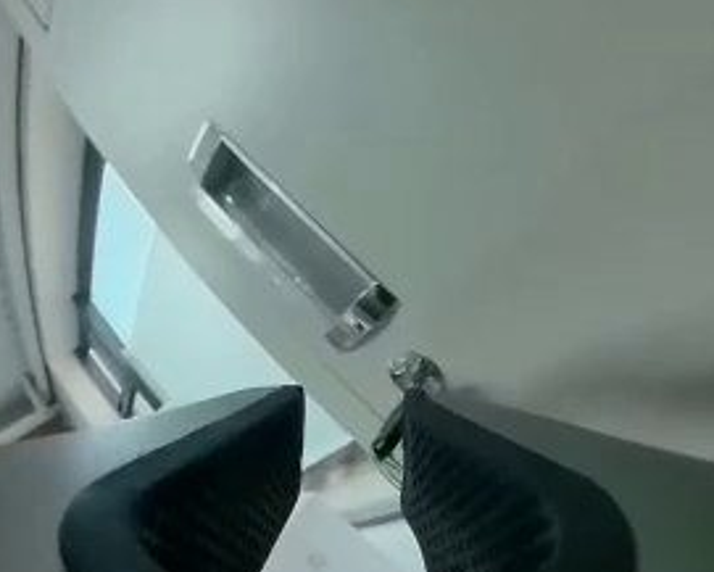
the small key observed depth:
153mm
